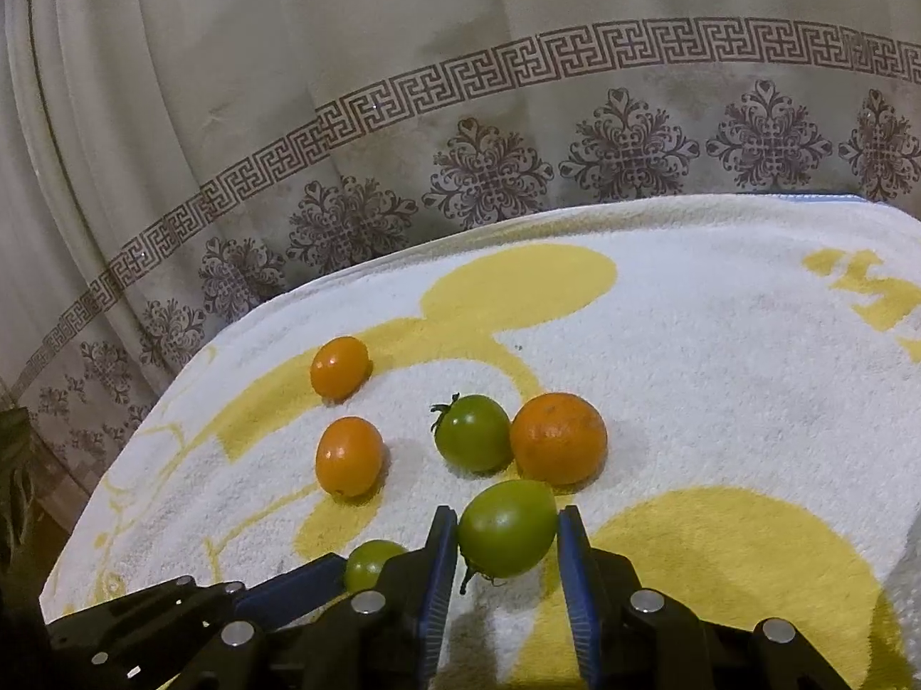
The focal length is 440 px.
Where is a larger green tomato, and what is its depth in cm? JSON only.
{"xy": [506, 530], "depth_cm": 11.6}
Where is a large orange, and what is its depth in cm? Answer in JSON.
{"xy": [557, 434], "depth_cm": 16.6}
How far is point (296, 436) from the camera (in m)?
0.258
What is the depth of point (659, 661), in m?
0.062
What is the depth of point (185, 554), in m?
0.206
